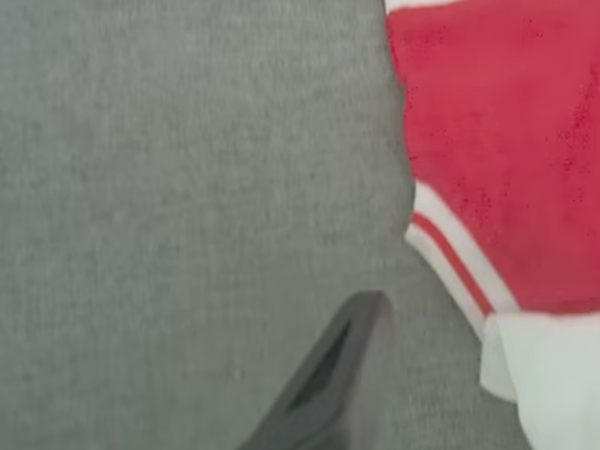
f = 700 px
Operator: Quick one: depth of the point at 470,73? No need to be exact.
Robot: 207 mm
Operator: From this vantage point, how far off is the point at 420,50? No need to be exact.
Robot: 212 mm
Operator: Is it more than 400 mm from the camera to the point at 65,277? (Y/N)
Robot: N
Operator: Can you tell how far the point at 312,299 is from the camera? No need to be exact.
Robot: 195 mm
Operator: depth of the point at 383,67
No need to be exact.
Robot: 215 mm
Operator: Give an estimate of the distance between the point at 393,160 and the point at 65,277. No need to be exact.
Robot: 88 mm
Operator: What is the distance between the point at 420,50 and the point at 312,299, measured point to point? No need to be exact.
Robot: 81 mm
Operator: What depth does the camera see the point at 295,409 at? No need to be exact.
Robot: 87 mm
